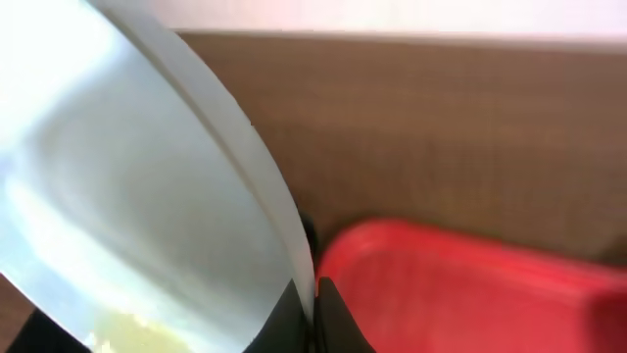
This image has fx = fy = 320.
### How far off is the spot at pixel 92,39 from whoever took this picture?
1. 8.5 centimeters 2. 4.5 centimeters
1. 8.5 centimeters

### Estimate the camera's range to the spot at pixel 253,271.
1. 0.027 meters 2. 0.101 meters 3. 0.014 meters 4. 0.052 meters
2. 0.101 meters

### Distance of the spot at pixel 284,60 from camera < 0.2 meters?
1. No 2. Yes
1. No

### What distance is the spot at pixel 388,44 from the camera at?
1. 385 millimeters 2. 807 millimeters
1. 385 millimeters

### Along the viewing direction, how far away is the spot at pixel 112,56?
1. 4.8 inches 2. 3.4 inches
2. 3.4 inches

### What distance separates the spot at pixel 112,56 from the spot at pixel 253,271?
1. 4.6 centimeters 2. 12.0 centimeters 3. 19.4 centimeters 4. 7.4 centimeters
4. 7.4 centimeters

